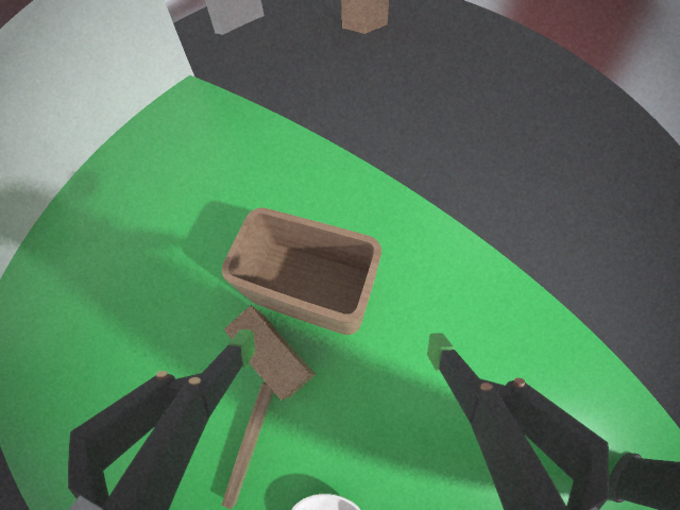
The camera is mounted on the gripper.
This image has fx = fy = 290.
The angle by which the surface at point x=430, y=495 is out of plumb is 90°.
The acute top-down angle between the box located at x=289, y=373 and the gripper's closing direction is 45°.
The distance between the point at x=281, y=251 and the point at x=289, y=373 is 166 mm.
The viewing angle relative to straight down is 24°.
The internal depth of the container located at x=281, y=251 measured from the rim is 81 mm.
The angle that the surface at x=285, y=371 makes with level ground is 0°.
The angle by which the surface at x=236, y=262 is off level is 89°.
